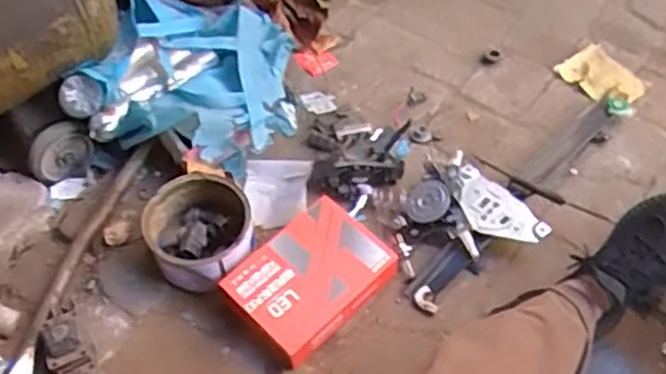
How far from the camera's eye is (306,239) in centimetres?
101.0

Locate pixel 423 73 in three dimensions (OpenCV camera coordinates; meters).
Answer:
(0.160, -0.203, 1.246)

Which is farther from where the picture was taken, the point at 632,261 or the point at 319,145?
the point at 319,145

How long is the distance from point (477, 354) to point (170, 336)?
0.440 meters

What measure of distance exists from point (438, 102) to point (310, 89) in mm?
230

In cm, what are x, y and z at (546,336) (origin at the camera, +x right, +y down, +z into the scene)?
(24.8, 17.4, 81.5)

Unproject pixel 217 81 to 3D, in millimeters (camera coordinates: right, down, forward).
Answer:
(-196, -179, 1181)

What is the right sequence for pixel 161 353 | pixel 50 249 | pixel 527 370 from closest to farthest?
1. pixel 527 370
2. pixel 161 353
3. pixel 50 249

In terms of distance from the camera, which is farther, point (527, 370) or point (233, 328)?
point (233, 328)

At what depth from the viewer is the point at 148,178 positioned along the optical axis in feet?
3.743

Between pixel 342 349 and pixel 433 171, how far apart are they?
0.306 m

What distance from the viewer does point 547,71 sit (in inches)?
49.28

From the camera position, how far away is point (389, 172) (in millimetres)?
1103

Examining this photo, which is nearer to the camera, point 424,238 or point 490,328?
point 490,328

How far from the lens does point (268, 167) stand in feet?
3.742

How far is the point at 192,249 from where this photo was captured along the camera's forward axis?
1005mm

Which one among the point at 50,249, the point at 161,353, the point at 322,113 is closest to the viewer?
the point at 161,353

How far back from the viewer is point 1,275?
1.045 m

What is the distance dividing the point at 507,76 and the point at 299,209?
0.459 metres

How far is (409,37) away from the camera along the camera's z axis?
1321mm

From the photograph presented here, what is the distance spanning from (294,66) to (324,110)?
0.126 m

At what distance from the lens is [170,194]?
1.034 m

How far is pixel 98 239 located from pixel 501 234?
1.978 feet
